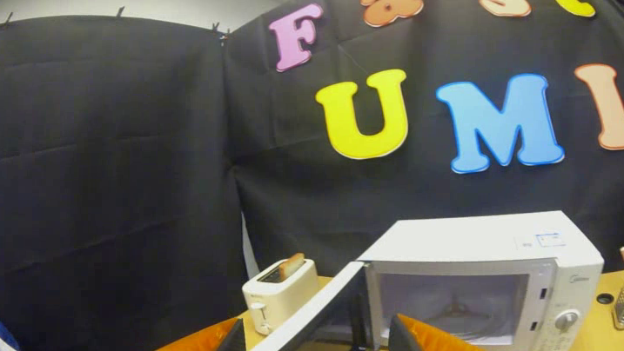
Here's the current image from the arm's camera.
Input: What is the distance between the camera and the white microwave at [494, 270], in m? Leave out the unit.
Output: 0.317
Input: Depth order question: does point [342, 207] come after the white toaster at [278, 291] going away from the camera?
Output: yes
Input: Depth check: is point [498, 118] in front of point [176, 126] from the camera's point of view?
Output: yes
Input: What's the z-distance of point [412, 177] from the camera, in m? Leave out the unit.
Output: 0.807
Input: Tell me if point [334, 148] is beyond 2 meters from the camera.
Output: no
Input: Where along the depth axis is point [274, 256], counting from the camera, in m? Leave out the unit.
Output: 1.111
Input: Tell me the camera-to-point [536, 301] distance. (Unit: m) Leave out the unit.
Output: 0.282
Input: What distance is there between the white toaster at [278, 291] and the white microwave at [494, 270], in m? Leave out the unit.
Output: 0.432
